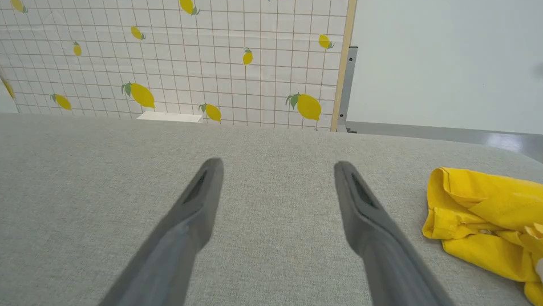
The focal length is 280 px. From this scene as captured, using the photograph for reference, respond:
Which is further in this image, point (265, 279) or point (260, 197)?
point (260, 197)

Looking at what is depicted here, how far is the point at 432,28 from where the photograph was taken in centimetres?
91.6

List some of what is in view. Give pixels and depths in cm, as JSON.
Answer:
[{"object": "garment", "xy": [525, 222], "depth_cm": 21.9}]

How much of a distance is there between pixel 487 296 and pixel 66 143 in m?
0.500

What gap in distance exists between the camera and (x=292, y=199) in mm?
295

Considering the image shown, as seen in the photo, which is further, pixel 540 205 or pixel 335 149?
pixel 335 149

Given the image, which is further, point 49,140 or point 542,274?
point 49,140

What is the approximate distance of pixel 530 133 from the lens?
1061mm

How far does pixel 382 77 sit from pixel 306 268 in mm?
950

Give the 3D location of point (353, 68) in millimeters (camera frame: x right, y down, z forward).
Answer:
(298, -306, 1015)

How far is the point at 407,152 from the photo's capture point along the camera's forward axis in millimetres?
396

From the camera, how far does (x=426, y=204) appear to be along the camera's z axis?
29.8 centimetres

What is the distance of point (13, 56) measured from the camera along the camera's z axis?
37.91 inches

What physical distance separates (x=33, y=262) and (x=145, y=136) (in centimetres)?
21.5

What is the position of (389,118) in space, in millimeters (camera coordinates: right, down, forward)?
(463, -133, 1101)

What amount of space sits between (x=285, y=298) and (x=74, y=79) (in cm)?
111.8

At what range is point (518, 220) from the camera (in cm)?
22.4

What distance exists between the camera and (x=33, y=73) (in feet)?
3.255
